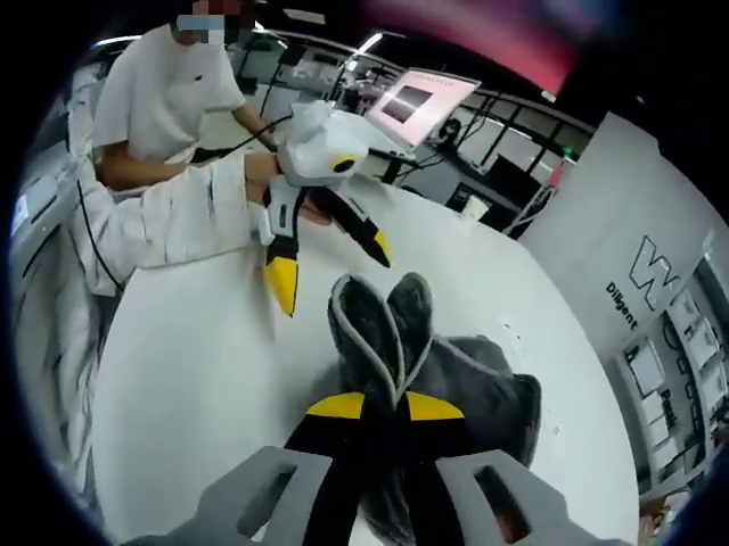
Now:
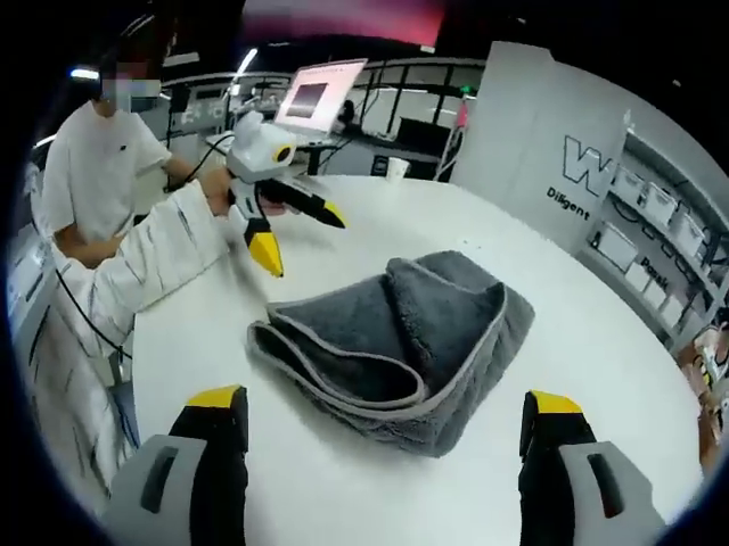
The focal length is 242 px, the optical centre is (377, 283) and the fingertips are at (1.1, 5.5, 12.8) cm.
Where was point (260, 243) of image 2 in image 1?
[277, 271]
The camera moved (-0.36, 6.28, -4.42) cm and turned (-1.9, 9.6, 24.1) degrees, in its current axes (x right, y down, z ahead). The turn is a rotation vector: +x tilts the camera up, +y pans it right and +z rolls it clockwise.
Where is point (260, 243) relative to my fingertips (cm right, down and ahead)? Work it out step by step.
Same point in image 1: (277, 271)
Lens distortion: small
Corrected for the turn = (277, 271) rotated by (1.9, -9.6, -24.1) degrees = (229, 316)
Parallax in y = 316 - 243 = 73 px
Pixels from centre = 316 - 283 = 33 px
Depth = (focal length × move down - pixels from centre × move ahead) / parallax = (242 × 6.28 - 33 × (-4.42)) / 73 = (1519.76 - (-145.86)) / 73 = 1665.62 / 73 = 22.8 cm
Right of the camera ≈ -12.2 cm
Down from the camera ≈ -4.1 cm
Offset = (right, down, depth) - fingertips = (-12.2, -4.1, 22.8) - (1.1, 5.5, 12.8) = (-13.3, -9.6, 10.0) cm
Would closing now pinch that exact spot? no
